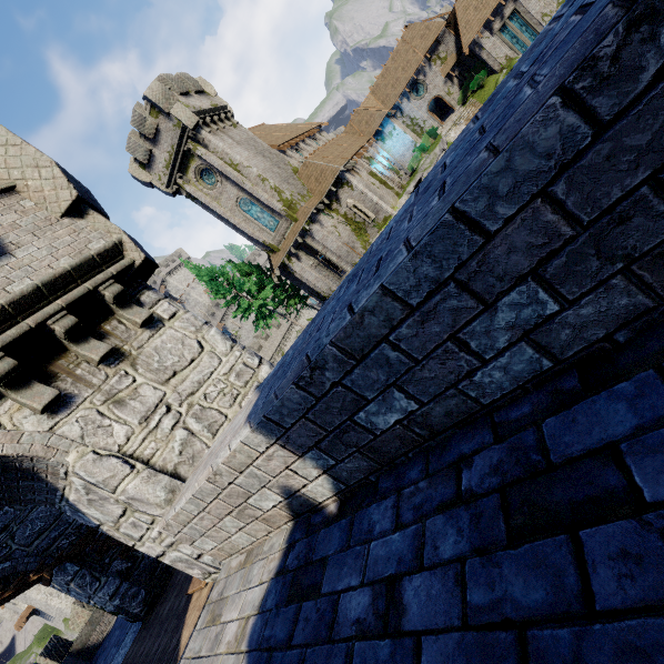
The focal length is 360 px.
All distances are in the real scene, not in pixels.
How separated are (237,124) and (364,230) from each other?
47.5 feet

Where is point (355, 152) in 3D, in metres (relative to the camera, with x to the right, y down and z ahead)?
(2.26, -16.75, 33.70)

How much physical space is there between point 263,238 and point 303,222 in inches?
166

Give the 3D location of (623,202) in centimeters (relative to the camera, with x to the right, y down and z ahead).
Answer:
(106, -47, 129)

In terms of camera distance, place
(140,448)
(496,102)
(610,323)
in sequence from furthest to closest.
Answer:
1. (140,448)
2. (496,102)
3. (610,323)

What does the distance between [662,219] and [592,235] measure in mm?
213

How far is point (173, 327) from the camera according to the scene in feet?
22.0

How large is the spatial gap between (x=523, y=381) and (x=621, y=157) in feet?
3.49

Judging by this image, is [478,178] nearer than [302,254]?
Yes

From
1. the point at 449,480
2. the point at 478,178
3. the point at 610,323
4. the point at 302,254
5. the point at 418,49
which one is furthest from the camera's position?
the point at 418,49

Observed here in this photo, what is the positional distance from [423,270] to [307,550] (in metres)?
2.61

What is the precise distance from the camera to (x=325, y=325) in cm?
220

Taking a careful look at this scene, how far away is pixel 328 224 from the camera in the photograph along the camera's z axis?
2959 centimetres

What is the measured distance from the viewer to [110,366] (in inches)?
222

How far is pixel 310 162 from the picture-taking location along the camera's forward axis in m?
31.1

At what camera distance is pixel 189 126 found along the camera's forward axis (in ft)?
89.2

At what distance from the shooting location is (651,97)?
1110 mm

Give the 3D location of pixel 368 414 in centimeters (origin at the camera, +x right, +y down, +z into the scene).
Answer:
(24, 54, 230)

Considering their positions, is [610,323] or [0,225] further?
[0,225]

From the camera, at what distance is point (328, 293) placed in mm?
33142

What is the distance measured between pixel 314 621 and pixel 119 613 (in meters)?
12.2

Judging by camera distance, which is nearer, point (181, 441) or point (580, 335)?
point (580, 335)

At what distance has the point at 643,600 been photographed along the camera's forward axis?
101 centimetres
